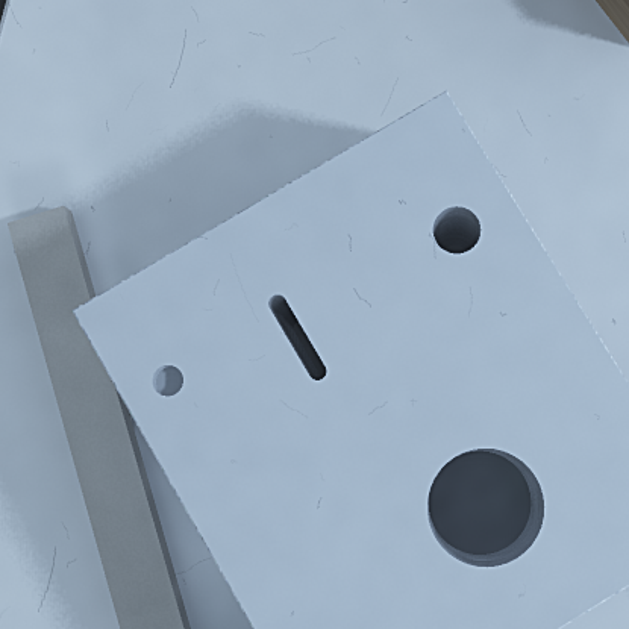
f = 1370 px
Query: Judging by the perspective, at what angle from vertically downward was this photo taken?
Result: Around 8°
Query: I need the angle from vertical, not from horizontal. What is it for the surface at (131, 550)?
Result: Around 90°
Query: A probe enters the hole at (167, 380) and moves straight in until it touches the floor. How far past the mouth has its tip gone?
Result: Around 5 mm
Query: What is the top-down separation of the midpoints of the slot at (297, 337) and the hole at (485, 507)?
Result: Around 70 mm
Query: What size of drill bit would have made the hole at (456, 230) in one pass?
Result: Around 14 mm
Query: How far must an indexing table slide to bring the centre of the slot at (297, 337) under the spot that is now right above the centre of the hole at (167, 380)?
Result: Around 38 mm
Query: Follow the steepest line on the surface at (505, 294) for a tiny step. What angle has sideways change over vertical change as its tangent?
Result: Around 90°
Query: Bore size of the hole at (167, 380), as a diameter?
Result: Around 9 mm
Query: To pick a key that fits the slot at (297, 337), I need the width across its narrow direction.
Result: Around 5 mm
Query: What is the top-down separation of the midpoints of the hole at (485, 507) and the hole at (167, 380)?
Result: Around 95 mm
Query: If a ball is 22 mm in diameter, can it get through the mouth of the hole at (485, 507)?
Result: Yes
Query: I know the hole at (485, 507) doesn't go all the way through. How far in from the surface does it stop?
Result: Around 54 mm
